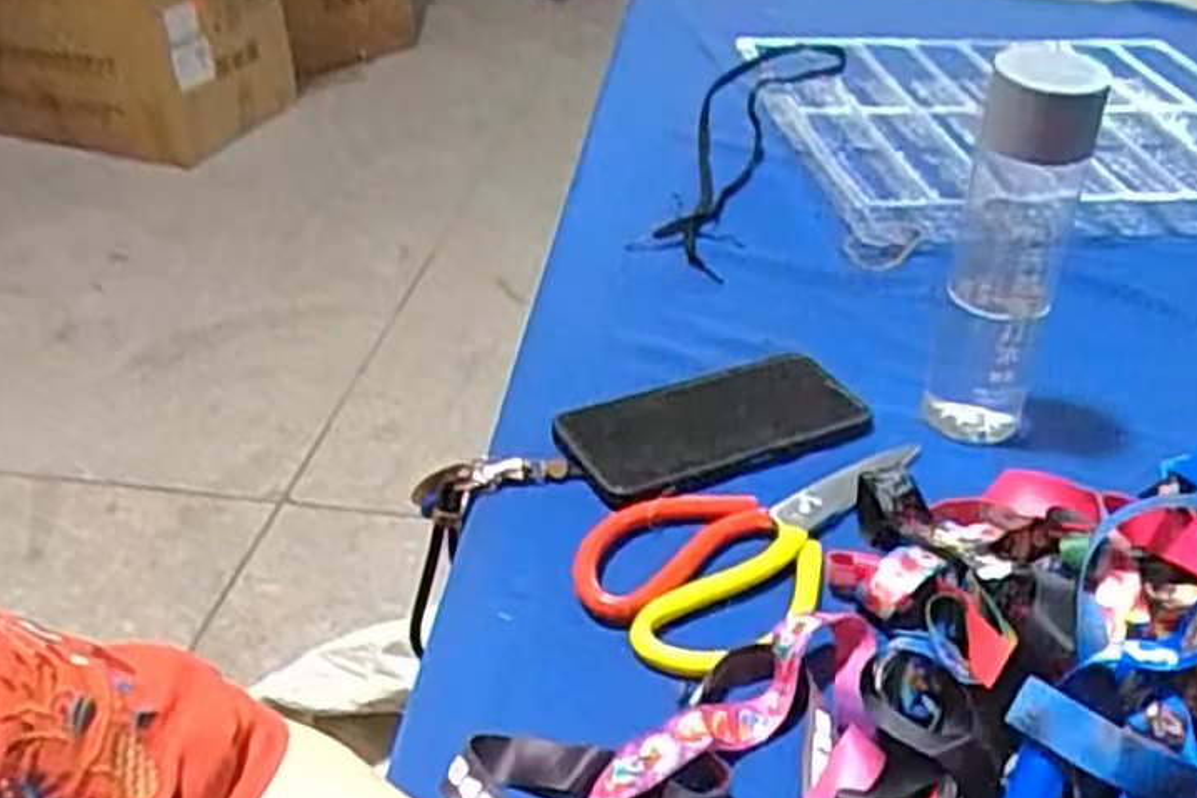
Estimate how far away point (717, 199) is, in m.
0.89
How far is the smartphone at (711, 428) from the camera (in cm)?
63.6
